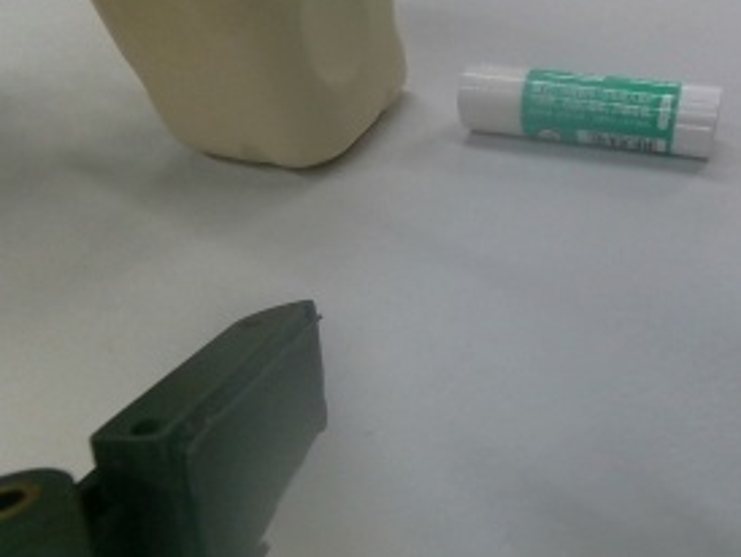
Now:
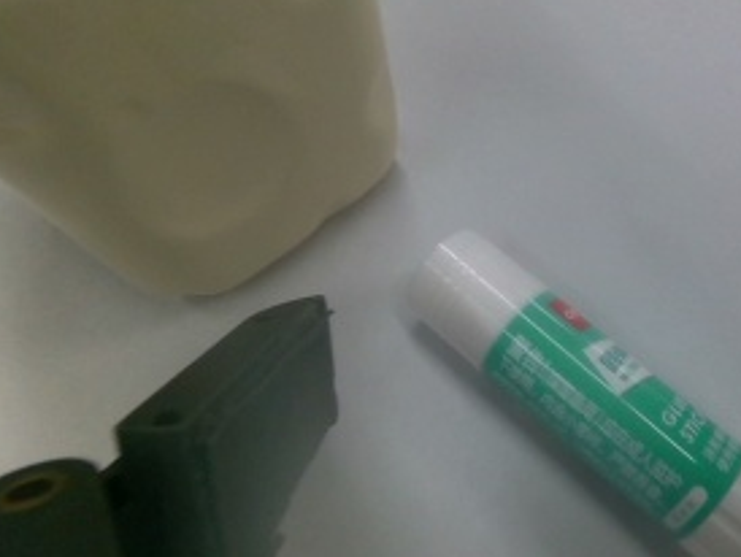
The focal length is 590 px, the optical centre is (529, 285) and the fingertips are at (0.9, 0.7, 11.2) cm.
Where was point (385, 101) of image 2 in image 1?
[398, 28]
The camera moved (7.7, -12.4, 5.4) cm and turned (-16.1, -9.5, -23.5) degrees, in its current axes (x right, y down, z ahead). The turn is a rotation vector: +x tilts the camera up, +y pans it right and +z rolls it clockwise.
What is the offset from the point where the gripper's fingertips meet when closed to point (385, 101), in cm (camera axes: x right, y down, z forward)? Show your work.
Match in image 1: (398, 28)
Lens distortion: small
Corrected for the turn = (398, 28) rotated by (16.1, 9.5, 23.5) degrees = (652, -214)
Parallax in y = -214 − 101 = -315 px
Pixels from centre = -214 − 285 = -499 px
Depth = (focal length × move down − pixels from centre × move ahead) ÷ parallax = (590 × (-12.4) − (-499) × 5.4) ÷ (-315) = (-7316 − (-2694.6)) ÷ (-315) = -4621.4 ÷ (-315) = 14.7 cm
Right of the camera = (x − centre x) × depth ÷ focal length = (385 − 529) × 14.7 ÷ 590 = -3.6 cm
Down from the camera = (y − centre y) × depth ÷ focal length = (101 − 285) × 14.7 ÷ 590 = -4.6 cm
From the fingertips = (right, down, depth) − fingertips = (-3.6, -4.6, 14.7) − (0.9, 0.7, 11.2) = (-4.5, -5.3, 3.5) cm
Between the fingers? no
